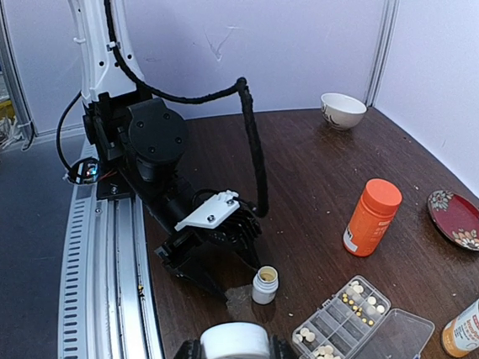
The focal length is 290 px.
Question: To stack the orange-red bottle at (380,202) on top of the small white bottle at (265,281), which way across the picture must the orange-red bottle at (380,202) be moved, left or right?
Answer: left

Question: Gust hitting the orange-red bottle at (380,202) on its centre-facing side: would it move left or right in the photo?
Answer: right

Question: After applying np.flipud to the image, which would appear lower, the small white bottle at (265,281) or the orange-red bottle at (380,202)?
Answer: the orange-red bottle

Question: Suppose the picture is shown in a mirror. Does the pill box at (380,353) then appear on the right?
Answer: no

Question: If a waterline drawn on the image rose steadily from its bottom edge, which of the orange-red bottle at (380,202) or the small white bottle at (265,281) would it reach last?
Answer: the orange-red bottle

